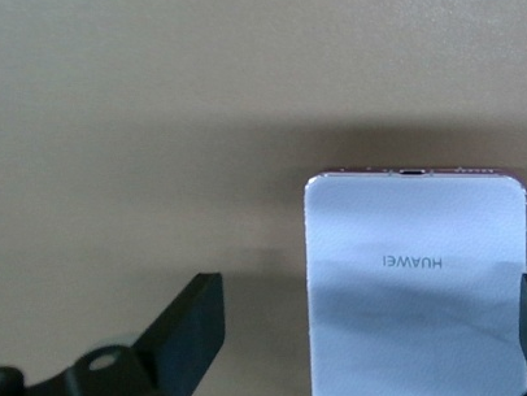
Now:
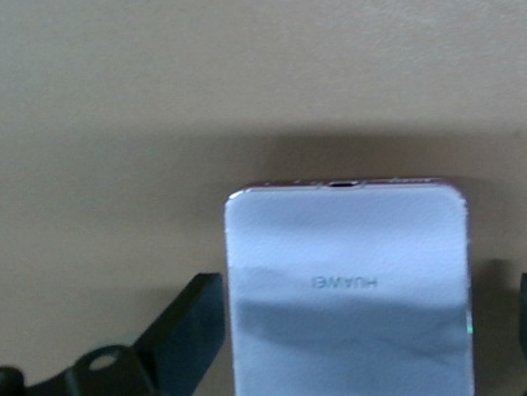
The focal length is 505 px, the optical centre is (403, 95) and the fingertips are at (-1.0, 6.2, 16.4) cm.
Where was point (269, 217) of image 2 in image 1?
[344, 200]
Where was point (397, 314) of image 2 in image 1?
[460, 293]
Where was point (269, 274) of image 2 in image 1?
[343, 252]
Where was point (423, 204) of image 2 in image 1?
[487, 193]
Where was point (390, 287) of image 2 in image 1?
[454, 268]
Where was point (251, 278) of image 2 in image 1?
[326, 255]
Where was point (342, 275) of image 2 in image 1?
[411, 255]
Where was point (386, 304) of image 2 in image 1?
[450, 283]
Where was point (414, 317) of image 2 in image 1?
[476, 296]
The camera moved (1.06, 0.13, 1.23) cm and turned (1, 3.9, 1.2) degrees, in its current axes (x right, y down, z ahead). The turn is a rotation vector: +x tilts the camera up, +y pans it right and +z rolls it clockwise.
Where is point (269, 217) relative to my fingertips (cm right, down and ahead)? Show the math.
In image 1: (344, 200)
Lens distortion: small
Without the rotation = (344, 200) rotated by (-1, -3.9, -1.2) degrees = (311, 212)
Disparity in x = 311 - 269 = 42 px
Pixels from centre = 311 - 403 = -92 px
Depth = (focal length × move right - pixels from centre × move ahead) / disparity = (505 × 1.06 - (-92) × 1.23) / 42 = (535.3 - (-113.16)) / 42 = 648.46 / 42 = 15.4 cm
Right of the camera = (x - centre x) × depth / focal length = (269 - 403) × 15.4 / 505 = -4.1 cm
Down from the camera = (y - centre y) × depth / focal length = (217 - 95) × 15.4 / 505 = 3.7 cm
Offset = (right, down, depth) - fingertips = (-4.1, 3.7, 15.4) - (-1.0, 6.2, 16.4) = (-3.1, -2.5, -1.0) cm
Between the fingers? no
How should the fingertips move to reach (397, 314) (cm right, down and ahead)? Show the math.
In image 1: (460, 293)
Lens distortion: small
Without the rotation = (460, 293) rotated by (-1, -3.9, -1.2) degrees = (430, 301)
Disparity in x = 430 - 397 = 33 px
Pixels from centre = 430 - 403 = 27 px
Depth = (focal length × move right - pixels from centre × move ahead) / disparity = (505 × 1.06 - 27 × 1.23) / 33 = (535.3 - 33.21) / 33 = 502.09 / 33 = 15.2 cm
Right of the camera = (x - centre x) × depth / focal length = (397 - 403) × 15.2 / 505 = -0.2 cm
Down from the camera = (y - centre y) × depth / focal length = (314 - 95) × 15.2 / 505 = 6.6 cm
Offset = (right, down, depth) - fingertips = (-0.2, 6.6, 15.2) - (-1.0, 6.2, 16.4) = (0.8, 0.4, -1.2) cm
Between the fingers? yes
